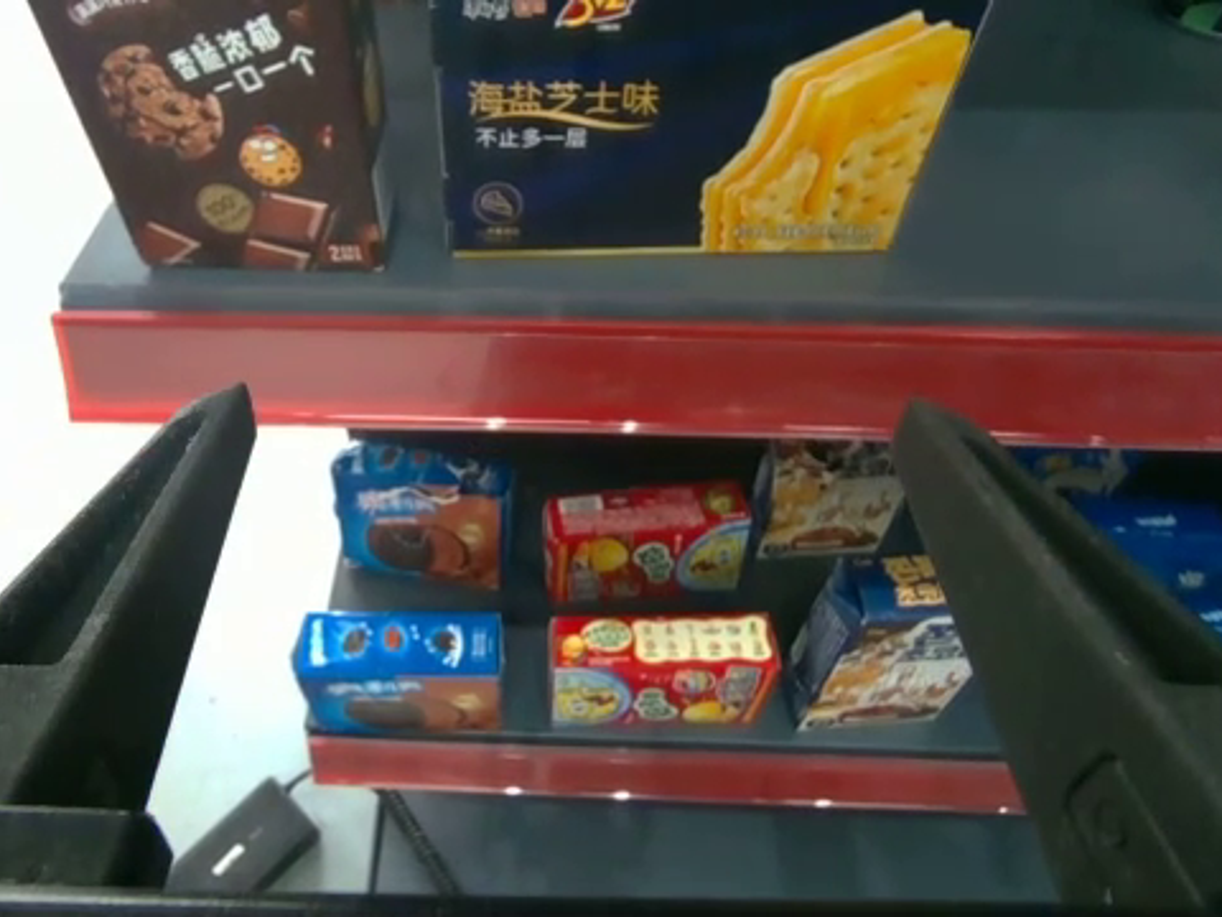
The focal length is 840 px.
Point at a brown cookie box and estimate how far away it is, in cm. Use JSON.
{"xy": [227, 87], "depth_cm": 24.8}
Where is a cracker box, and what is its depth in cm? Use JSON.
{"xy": [678, 666], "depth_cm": 53.4}
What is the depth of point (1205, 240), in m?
0.300
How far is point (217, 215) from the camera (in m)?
0.281
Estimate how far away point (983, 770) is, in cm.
57.3
